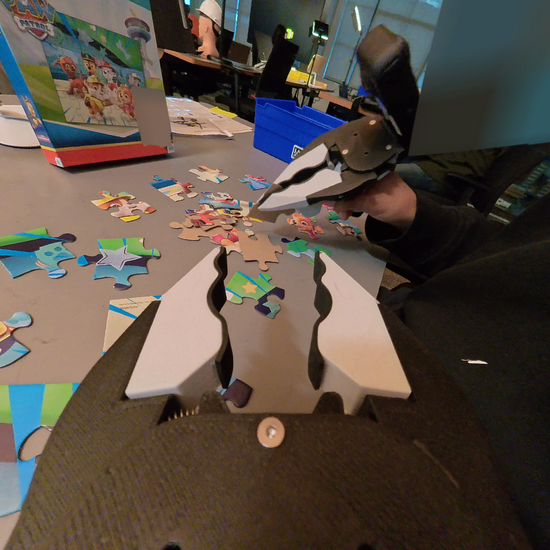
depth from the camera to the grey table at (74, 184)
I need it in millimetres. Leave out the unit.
299

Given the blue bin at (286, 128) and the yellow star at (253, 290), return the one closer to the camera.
yellow star

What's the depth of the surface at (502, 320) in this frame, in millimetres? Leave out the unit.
189

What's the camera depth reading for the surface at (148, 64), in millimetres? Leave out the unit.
343

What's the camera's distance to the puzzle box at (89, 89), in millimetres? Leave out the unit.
297

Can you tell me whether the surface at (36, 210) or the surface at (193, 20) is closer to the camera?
surface at (36, 210)

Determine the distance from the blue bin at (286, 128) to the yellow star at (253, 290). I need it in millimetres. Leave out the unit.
457

